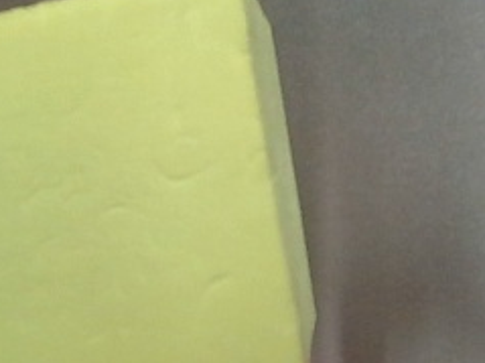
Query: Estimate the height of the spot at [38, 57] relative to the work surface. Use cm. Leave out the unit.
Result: 6.0
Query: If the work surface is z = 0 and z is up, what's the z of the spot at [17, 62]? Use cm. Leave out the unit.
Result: 6.0
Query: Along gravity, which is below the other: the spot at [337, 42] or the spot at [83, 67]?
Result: spot at [337, 42]
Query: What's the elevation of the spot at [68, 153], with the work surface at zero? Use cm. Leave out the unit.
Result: 6.0
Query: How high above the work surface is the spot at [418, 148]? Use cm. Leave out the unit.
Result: 0.0
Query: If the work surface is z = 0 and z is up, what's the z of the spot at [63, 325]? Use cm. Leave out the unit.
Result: 6.0
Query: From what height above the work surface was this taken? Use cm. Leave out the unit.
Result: 17.5
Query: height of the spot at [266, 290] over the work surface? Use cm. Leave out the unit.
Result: 5.9
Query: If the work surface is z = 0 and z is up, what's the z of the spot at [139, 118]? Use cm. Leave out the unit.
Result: 6.0
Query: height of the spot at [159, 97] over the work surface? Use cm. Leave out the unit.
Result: 6.0
